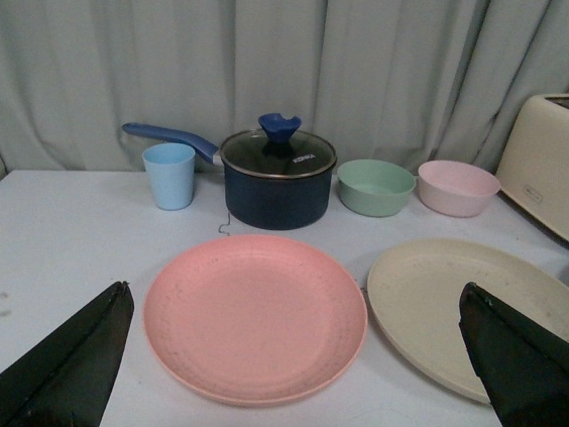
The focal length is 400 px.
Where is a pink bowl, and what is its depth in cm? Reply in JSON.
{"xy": [456, 179], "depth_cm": 67.4}
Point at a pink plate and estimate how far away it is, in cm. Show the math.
Position in the image: (256, 318)
Edge pixels: (143, 321), (366, 321)
Apparent span = 366 − 143 = 223 px
True span ≈ 21.9 cm
Depth = focal length × true span / apparent span = 400 × 21.9 / 223 = 39.3 cm
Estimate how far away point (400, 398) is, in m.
0.353
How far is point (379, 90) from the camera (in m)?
0.608
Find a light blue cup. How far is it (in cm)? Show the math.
Position in the image: (168, 162)
Edge pixels: (168, 142), (168, 209)
Apparent span = 209 − 142 = 67 px
True span ≈ 10.2 cm
Depth = focal length × true span / apparent span = 400 × 10.2 / 67 = 60.9 cm
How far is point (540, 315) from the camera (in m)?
0.425
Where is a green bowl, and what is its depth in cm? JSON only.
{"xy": [370, 179], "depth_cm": 67.6}
